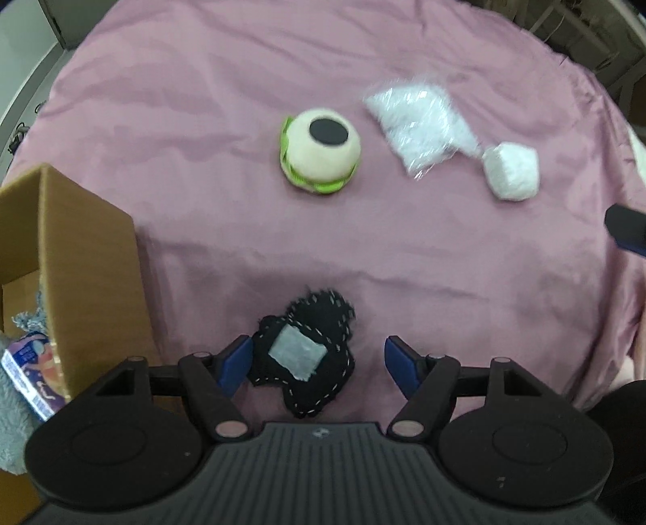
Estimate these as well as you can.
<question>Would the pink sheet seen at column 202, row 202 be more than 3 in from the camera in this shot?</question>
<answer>Yes</answer>
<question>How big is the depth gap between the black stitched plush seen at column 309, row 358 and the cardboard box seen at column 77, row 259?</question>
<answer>2.5 in farther.</answer>
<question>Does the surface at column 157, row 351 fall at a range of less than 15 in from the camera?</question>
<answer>Yes</answer>
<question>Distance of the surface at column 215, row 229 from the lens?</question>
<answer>It's about 6.9 in away.</answer>
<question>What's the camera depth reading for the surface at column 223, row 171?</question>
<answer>I'd say 7.2 in.</answer>
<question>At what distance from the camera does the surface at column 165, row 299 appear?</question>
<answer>About 6.5 in from the camera.</answer>
